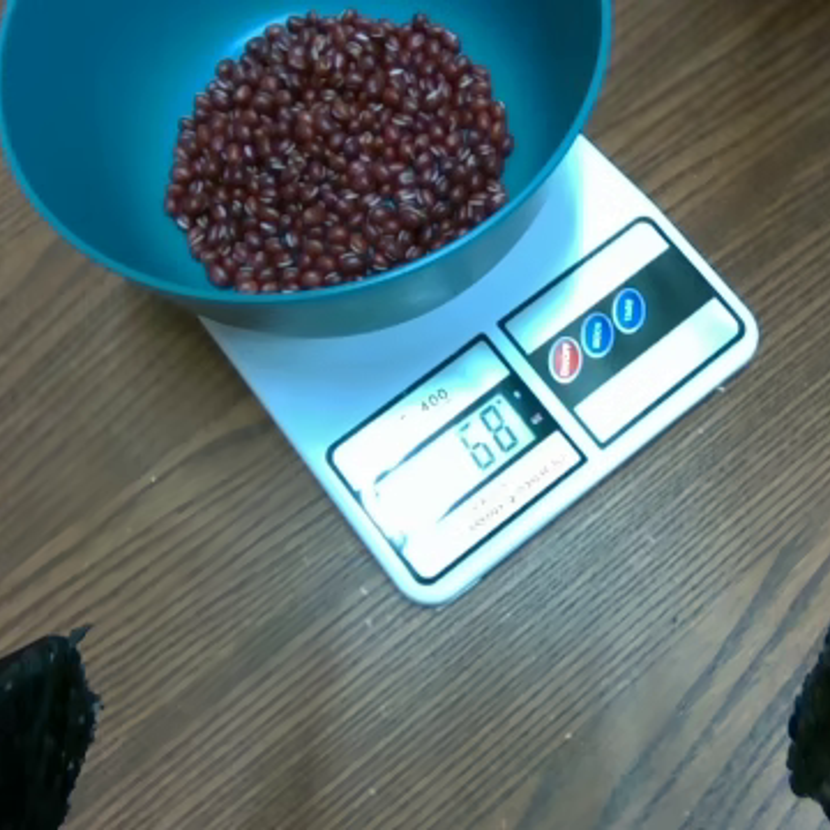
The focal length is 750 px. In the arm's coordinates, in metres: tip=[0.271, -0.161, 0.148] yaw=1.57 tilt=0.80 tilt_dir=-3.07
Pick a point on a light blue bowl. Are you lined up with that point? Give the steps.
Light blue bowl: pixel (102, 61)
Spot straight below the gripper: (484, 681)
Offset right in the picture ≈ -0.118 m
Offset up in the picture ≈ 0.183 m
Picture right, in the arm's axes = (cos(yaw), sin(yaw)) = (cos(1.57), sin(1.57)) = (0.001, 1.000)
Picture up, in the arm's axes = (-sin(yaw), cos(yaw)) = (-1.000, 0.001)
Move = offset right × picture right + offset up × picture up = -0.118 × (0.001, 1.000) + 0.183 × (-1.000, 0.001) = (-0.183, -0.118) m
New position = tip + move = (0.271, -0.161) + (-0.183, -0.118) = (0.088, -0.279) m
Distance to move = √((-0.183)² + (-0.118)²) = 0.218 m
Lined up (within 0.02 m)? 0.218 ≥ 0.02, so no
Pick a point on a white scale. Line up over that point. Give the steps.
White scale: pixel (462, 416)
Spot straight below the gripper: (484, 681)
Offset right in the picture ≈ -0.007 m
Offset up in the picture ≈ 0.083 m
Picture right, in the arm's axes = (cos(yaw), sin(yaw)) = (cos(1.57), sin(1.57)) = (0.001, 1.000)
Picture up, in the arm's axes = (-sin(yaw), cos(yaw)) = (-1.000, 0.001)
Move = offset right × picture right + offset up × picture up = -0.007 × (0.001, 1.000) + 0.083 × (-1.000, 0.001) = (-0.083, -0.007) m
New position = tip + move = (0.271, -0.161) + (-0.083, -0.007) = (0.188, -0.168) m
Distance to move = √((-0.083)² + (-0.007)²) = 0.083 m
Lined up before the move (within 0.02 m)? 0.083 ≥ 0.02, so no
